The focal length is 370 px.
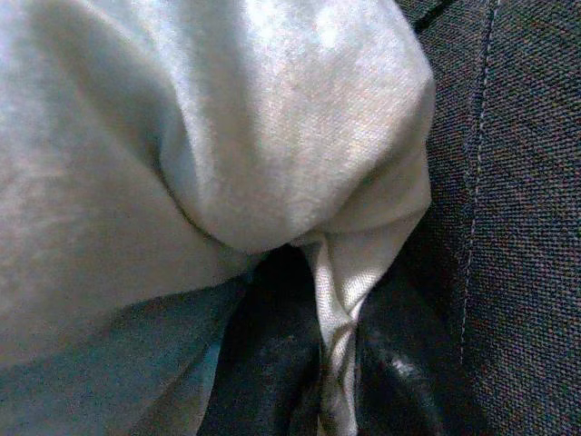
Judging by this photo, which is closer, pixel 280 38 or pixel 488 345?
pixel 280 38

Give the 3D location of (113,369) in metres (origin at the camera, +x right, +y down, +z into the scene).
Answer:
(-0.034, 0.029, 0.070)

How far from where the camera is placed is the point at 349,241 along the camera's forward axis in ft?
0.220

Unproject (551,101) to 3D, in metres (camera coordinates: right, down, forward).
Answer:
(0.049, -0.021, 0.070)

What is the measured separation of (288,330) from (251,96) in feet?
0.124

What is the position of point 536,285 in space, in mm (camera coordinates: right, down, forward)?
(49, 14, 74)

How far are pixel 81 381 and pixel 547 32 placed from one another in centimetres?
10.9

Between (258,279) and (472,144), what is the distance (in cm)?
5.4

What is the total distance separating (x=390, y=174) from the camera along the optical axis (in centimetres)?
6.2

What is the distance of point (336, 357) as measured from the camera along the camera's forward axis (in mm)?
66

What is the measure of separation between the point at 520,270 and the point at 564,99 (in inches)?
1.32

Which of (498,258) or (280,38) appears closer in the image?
(280,38)

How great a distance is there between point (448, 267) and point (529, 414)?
0.105 ft

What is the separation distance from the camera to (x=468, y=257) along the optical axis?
0.082 metres

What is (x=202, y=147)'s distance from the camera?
5.3 cm

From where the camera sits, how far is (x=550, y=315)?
0.236 feet

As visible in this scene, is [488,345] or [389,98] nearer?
[389,98]

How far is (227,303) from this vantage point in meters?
0.076

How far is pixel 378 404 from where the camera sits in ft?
0.199

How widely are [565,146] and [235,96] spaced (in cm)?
6.1

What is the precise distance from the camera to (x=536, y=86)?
0.071 m
